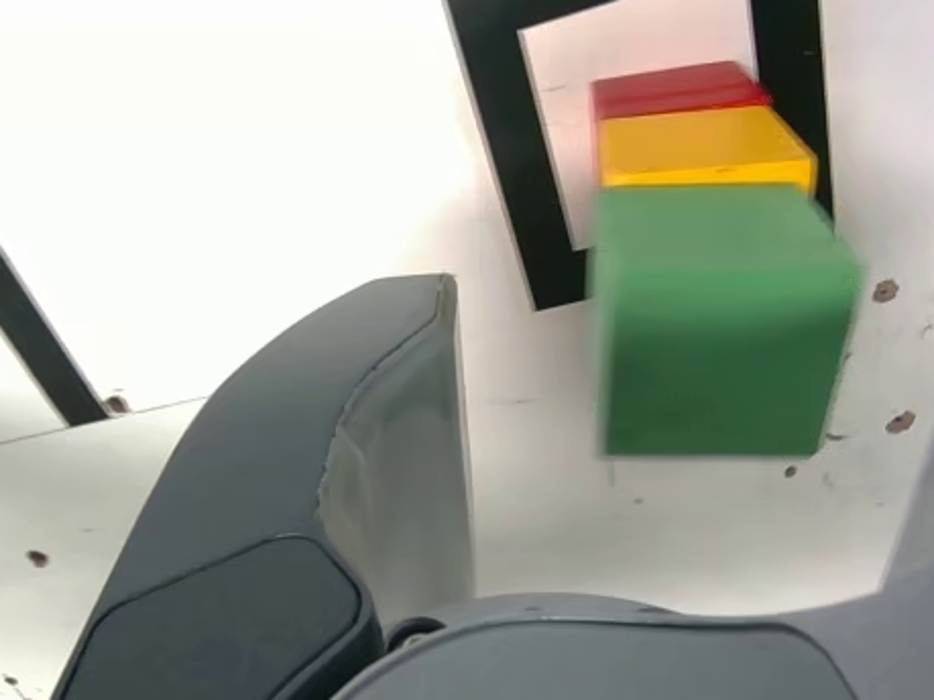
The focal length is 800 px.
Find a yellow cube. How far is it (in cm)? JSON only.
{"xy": [729, 147], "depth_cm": 16.8}
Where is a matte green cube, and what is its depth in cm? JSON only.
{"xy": [725, 285], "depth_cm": 13.1}
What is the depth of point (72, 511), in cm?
33.6
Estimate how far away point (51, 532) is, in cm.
34.4
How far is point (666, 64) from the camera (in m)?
0.22
